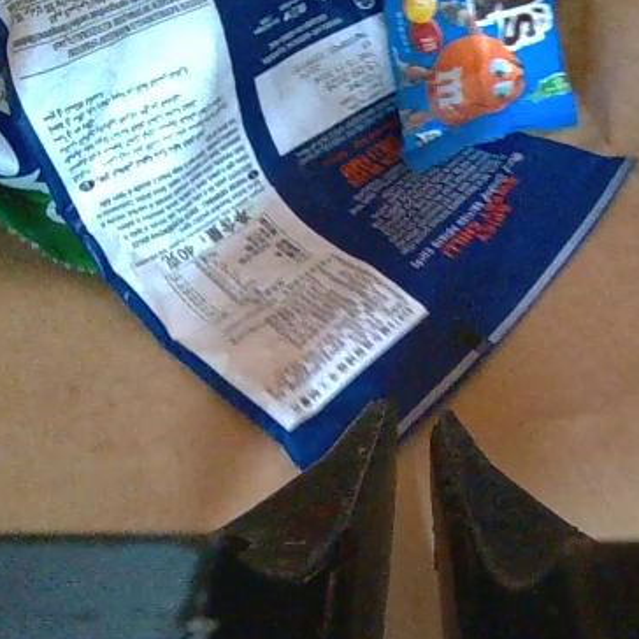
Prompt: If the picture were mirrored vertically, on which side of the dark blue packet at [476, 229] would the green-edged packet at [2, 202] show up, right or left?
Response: left

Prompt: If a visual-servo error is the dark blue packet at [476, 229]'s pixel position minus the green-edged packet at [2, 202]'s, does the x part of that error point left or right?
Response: right

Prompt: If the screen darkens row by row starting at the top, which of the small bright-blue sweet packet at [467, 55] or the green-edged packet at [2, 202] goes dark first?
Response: the small bright-blue sweet packet

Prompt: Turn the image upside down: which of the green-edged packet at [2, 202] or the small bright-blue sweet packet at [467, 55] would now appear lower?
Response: the small bright-blue sweet packet

